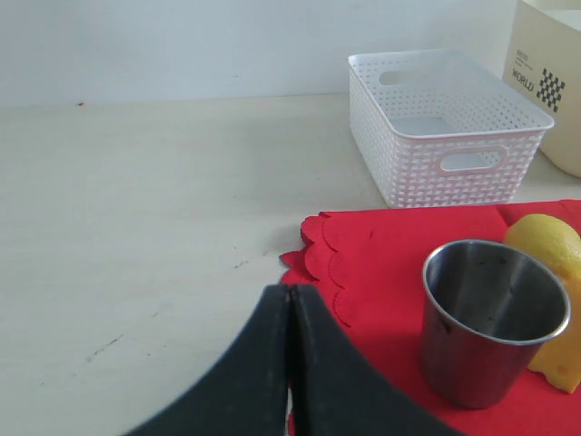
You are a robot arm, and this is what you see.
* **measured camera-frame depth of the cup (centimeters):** 29.7
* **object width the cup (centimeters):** 9.9
